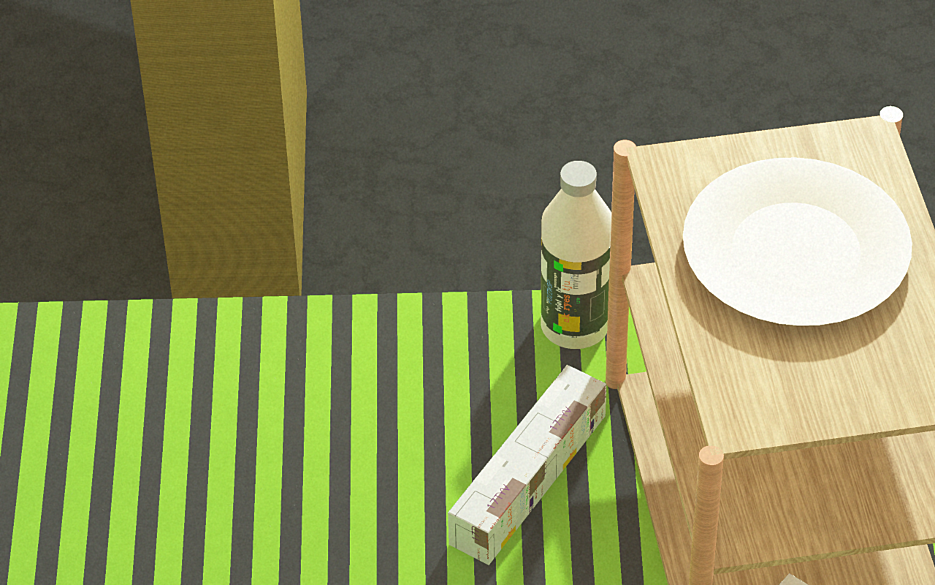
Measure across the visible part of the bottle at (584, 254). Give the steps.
Actual size ≈ 5.8 cm
Opposite edges: (541, 253), (609, 256)
Size in the image = √((609 - 541)² + (256 - 253)²) = 68 px
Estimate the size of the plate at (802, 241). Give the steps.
Actual size ≈ 17.3 cm
Opposite edges: (684, 241), (911, 241)
Size in the image = 911 - 684 = 227 px
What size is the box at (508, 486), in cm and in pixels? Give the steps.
Actual size ≈ 19.3 cm
Opposite edges: (459, 549), (594, 378)
Size in the image = √((594 - 459)² + (549 - 378)²) = 218 px
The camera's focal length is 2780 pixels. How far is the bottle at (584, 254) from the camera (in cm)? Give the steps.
Depth = focal length · actual size / size in the image = 2780 · 5.8 / 68 = 237.1 cm
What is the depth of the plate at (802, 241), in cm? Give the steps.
Depth = focal length · actual size / size in the image = 2780 · 17.3 / 227 = 211.9 cm
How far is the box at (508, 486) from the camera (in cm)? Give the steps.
Depth = focal length · actual size / size in the image = 2780 · 19.3 / 218 = 246.1 cm
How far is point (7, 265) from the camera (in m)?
3.599
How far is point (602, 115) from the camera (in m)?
3.767
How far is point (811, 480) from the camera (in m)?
2.160
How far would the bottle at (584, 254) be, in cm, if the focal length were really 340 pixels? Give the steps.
Depth = focal length · actual size / size in the image = 340 · 5.8 / 68 = 29.0 cm
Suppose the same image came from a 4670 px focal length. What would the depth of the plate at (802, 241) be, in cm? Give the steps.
Depth = focal length · actual size / size in the image = 4670 · 17.3 / 227 = 355.9 cm
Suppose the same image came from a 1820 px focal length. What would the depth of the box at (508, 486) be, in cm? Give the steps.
Depth = focal length · actual size / size in the image = 1820 · 19.3 / 218 = 161.1 cm
